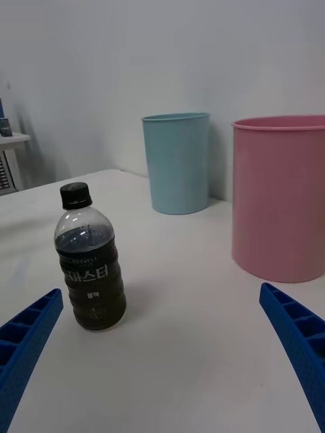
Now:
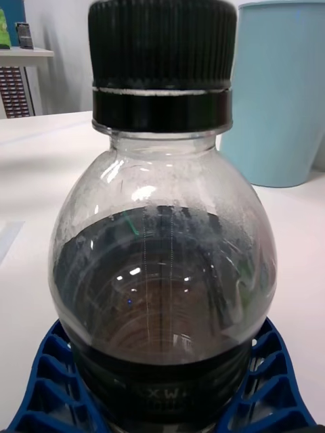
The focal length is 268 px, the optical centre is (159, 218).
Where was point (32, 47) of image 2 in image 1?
[11, 134]
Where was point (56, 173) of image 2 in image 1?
[45, 227]
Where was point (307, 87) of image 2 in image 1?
[183, 155]
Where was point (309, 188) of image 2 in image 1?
[206, 210]
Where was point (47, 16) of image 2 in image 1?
[21, 109]
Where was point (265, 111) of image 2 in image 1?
[165, 171]
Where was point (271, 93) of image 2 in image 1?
[165, 161]
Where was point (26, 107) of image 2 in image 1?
[6, 182]
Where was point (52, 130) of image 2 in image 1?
[37, 199]
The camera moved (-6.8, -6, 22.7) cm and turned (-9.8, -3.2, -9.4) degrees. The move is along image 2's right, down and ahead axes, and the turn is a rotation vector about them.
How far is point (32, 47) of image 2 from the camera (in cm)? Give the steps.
Same point in image 1: (11, 134)
Lens distortion: too large to triangulate
Depth by eye ~ 123.3 cm
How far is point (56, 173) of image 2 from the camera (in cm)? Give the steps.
Same point in image 1: (45, 227)
Lens distortion: small
With the camera's turn undone = (45, 227) rotated by (9.8, 3.2, 9.4) degrees = (65, 164)
Shift in x = 65 - 56 = 9 px, too small to triangulate
Depth by eye ~ 41.2 cm
